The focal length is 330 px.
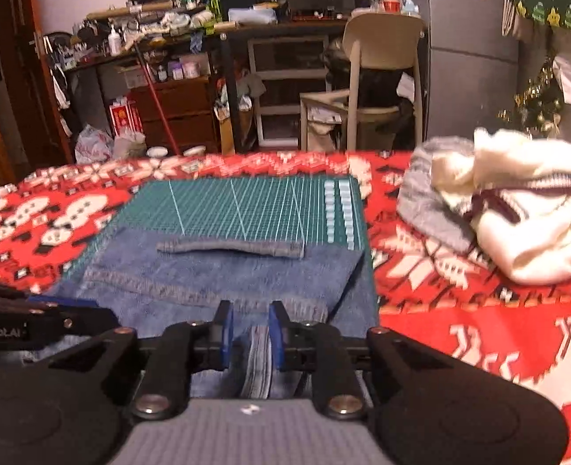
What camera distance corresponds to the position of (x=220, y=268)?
0.234 metres

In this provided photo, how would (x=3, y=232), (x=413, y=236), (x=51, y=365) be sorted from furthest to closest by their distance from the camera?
1. (x=3, y=232)
2. (x=413, y=236)
3. (x=51, y=365)

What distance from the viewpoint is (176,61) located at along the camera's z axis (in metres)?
1.593

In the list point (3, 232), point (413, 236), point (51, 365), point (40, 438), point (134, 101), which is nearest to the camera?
point (40, 438)

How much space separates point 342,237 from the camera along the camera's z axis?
12.35 inches

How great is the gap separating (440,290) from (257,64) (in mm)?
1796

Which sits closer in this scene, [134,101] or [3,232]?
[3,232]

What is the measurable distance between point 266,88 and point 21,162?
2.339 m

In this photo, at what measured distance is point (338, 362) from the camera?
7.4cm

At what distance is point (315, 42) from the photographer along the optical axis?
62.57 inches

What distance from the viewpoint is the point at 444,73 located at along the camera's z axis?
1.262m

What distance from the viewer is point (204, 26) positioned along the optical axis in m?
1.446

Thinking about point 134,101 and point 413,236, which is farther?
point 134,101

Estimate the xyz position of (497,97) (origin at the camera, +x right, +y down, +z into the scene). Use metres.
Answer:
(1.061, -0.645, 1.263)

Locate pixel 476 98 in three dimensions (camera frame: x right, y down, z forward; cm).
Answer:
(94.1, -63.1, 129.7)

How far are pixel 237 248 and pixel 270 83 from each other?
1.743 meters

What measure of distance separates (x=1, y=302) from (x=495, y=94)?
178.6 cm

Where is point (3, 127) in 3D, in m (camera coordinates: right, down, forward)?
(-2.519, -0.962, 2.037)

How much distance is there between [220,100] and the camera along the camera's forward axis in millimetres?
1666

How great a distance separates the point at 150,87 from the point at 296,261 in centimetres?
167.9

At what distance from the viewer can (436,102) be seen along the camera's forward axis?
1.350 meters

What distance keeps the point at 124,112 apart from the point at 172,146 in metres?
0.535

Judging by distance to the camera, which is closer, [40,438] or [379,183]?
[40,438]
